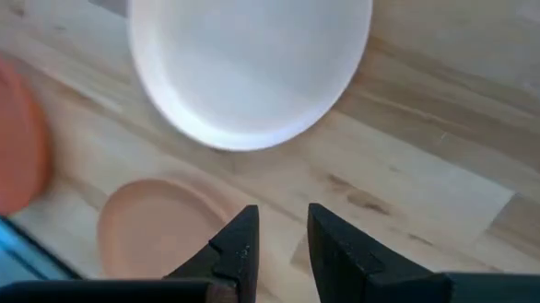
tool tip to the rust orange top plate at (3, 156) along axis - 26 centimeters
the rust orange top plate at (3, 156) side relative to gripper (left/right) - Left
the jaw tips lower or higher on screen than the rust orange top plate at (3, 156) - Lower
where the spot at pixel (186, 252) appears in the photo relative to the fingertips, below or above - Below
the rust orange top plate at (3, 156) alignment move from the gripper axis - 33 centimeters left, then 6 centimeters down
